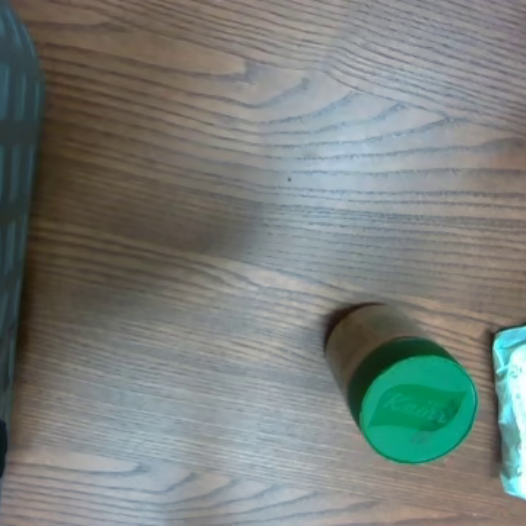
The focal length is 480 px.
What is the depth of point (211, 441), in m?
0.343
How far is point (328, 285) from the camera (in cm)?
32.0
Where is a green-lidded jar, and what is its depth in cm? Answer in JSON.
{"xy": [406, 385], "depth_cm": 24.8}
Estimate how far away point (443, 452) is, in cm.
26.1
